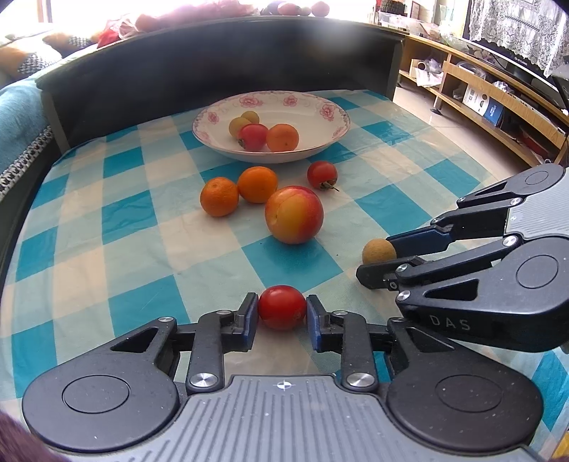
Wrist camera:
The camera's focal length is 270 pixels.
**depth of the dark raised board @ 213,63
I need it in inches. Reply in plain English.**
Estimated at 12.6 inches.

**Distance of the small red tomato @ 282,307 from camera < 9.9 inches? Answer yes or no.**
yes

**How far is pixel 312,283 from me, looking through this camera in inches? Reply in plain English.**
It's roughly 7.1 inches from the lens.

**For this image, is the camera closer to the flowered white bowl @ 331,122 or not, when compared with pixel 310,221? Answer yes or no.**
no

**In terms of depth, which comes first from the camera: pixel 224,161 or pixel 119,114? Reply in plain English.**
It looks like pixel 224,161 is nearer.

**How far is it from pixel 119,114 over to the flowered white bowl @ 331,122 in inches? Reply in plain English.**
approx 12.4 inches

